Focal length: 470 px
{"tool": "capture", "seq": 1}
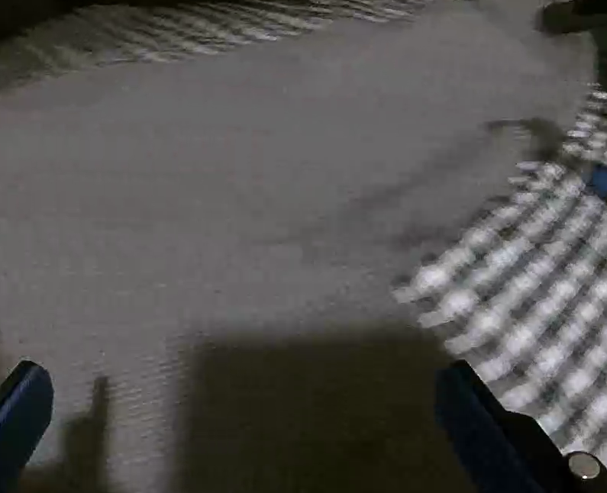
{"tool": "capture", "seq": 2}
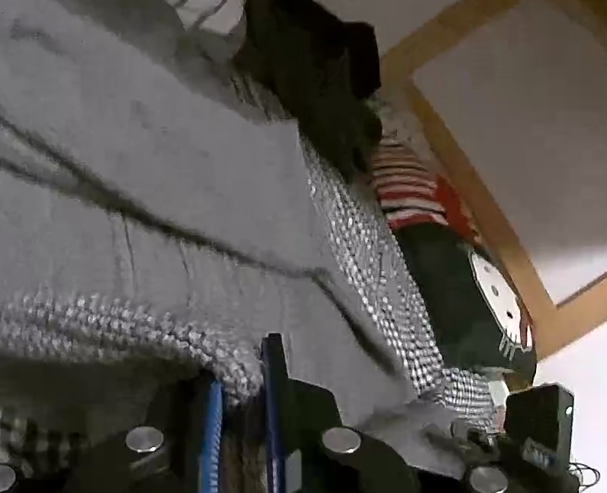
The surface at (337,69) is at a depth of 92 cm.
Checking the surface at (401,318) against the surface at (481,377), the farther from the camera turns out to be the surface at (481,377).
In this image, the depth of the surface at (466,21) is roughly 154 cm.
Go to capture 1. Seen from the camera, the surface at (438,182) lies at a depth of 21 cm.
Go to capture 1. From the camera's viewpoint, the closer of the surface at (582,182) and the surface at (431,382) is the surface at (431,382).
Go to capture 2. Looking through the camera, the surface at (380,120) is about 111 cm away.
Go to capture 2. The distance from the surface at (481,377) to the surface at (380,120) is 64 cm.
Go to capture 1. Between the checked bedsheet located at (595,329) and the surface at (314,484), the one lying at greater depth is the checked bedsheet located at (595,329).
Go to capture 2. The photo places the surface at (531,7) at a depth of 141 cm.
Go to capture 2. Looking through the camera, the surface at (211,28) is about 62 cm away.
